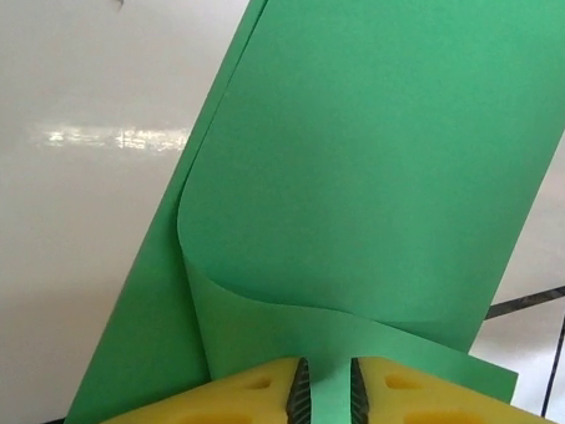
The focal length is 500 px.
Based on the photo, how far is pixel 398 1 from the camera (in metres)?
0.086

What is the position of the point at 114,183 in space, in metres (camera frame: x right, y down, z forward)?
(-0.022, -0.004, 0.067)

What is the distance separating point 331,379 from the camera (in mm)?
100

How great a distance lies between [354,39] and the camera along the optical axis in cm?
8.2

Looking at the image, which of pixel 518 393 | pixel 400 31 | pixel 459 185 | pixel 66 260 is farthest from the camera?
pixel 518 393

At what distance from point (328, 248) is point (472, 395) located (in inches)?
1.35

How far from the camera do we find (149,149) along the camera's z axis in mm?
68

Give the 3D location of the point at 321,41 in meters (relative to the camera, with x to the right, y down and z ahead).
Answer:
(0.006, -0.028, 0.079)

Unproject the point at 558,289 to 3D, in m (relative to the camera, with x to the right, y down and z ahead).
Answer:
(0.090, 0.026, 0.155)

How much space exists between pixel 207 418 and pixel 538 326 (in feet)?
0.403

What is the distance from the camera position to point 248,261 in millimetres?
81

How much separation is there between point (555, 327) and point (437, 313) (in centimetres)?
7.3

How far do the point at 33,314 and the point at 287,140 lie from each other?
4.3 cm

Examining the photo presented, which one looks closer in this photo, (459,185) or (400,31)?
(400,31)

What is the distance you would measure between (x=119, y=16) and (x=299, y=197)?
0.127 ft

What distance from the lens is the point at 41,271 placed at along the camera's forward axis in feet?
0.211

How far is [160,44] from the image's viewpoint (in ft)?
0.215

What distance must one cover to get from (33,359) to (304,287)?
4.4 cm

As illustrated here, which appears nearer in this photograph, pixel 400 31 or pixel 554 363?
pixel 400 31

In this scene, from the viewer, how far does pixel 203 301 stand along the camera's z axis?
0.252 feet

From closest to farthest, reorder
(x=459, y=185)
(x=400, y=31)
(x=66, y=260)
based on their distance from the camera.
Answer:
(x=66, y=260)
(x=400, y=31)
(x=459, y=185)

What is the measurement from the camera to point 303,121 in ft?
0.264

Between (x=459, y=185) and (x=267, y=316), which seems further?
(x=459, y=185)
